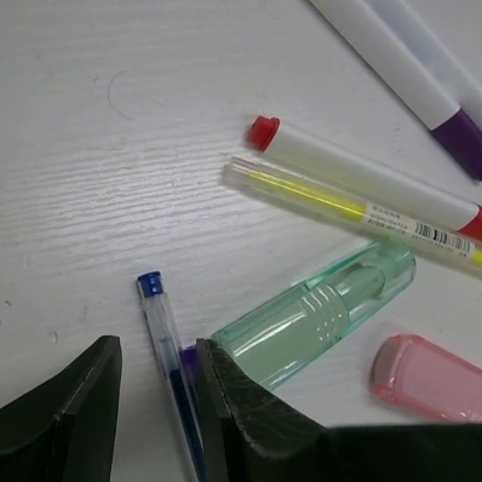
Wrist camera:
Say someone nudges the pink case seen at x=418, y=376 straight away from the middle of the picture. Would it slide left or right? right
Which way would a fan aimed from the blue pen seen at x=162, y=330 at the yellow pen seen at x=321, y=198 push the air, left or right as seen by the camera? right
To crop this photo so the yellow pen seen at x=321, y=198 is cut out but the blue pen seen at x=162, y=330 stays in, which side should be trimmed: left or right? right
